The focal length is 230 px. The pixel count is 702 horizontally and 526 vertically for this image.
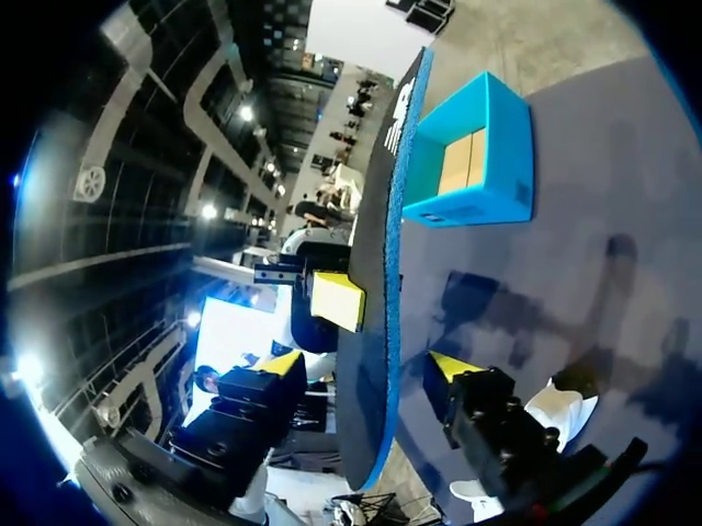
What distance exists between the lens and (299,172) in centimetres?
687.6

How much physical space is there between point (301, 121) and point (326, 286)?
8702mm

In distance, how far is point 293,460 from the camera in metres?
2.027

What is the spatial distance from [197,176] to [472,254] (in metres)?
6.825

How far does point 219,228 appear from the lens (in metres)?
6.185

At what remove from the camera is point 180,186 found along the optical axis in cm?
416.3

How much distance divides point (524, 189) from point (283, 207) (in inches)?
306.47

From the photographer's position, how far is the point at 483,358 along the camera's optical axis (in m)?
0.386

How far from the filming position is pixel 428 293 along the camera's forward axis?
63.3 cm

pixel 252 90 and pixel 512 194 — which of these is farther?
pixel 252 90

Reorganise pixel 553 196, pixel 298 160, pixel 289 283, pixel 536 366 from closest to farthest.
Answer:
pixel 289 283 < pixel 536 366 < pixel 553 196 < pixel 298 160

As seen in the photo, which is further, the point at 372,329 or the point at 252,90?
the point at 252,90

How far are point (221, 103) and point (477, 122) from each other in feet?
23.054

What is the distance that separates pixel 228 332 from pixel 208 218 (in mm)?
5834

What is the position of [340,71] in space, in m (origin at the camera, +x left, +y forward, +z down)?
(0.767, 4.945, -5.865)

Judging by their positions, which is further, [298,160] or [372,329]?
[298,160]

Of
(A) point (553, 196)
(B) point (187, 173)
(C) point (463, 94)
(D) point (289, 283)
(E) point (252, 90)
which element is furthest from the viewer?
(E) point (252, 90)

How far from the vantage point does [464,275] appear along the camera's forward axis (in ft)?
1.652

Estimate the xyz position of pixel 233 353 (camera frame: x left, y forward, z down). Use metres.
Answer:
(1.073, 1.547, 0.676)

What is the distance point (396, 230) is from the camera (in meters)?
0.081

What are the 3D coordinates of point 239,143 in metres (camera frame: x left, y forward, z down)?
(4.068, 5.785, -4.062)

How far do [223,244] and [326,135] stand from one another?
483.4cm

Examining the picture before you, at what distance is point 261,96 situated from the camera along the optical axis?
5.525 metres
